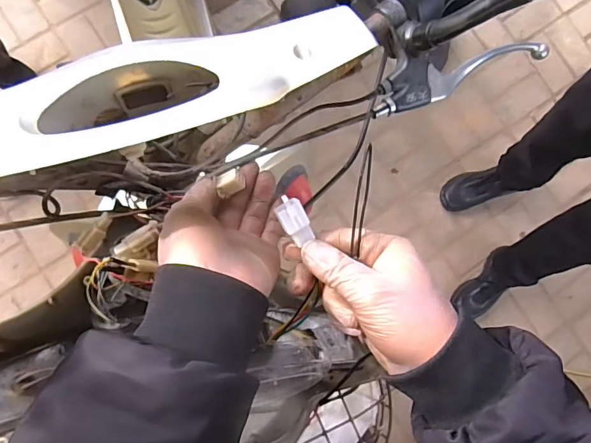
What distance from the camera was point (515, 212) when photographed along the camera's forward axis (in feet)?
4.25

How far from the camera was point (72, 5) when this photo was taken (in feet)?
4.21

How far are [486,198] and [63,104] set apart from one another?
116.3 centimetres

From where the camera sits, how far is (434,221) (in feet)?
4.22

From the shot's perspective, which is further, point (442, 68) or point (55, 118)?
point (442, 68)

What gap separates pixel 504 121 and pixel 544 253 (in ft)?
1.56

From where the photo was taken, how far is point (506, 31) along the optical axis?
4.446 ft

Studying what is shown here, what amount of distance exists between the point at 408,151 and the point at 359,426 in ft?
3.05

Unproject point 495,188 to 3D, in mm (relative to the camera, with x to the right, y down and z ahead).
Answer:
(567, -93, 1244)

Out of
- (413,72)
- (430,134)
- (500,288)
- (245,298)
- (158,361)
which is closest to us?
(158,361)

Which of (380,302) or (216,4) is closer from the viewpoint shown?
(380,302)

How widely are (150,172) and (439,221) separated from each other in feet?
3.63

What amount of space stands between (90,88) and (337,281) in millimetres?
251

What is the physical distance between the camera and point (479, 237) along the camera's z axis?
1316 mm

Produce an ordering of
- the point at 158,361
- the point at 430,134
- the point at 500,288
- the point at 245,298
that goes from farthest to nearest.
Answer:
the point at 430,134, the point at 500,288, the point at 245,298, the point at 158,361

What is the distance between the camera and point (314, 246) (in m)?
0.29

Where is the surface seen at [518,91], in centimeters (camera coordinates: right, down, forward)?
(68.3, -39.7, 134.3)

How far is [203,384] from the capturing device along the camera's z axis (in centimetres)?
22.5

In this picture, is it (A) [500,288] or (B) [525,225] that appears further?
(B) [525,225]

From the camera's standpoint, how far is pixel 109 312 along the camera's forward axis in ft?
1.10

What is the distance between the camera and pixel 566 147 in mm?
856

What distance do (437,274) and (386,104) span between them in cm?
104.9

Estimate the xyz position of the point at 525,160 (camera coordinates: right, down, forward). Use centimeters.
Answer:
(54.9, -14.7, 104.6)
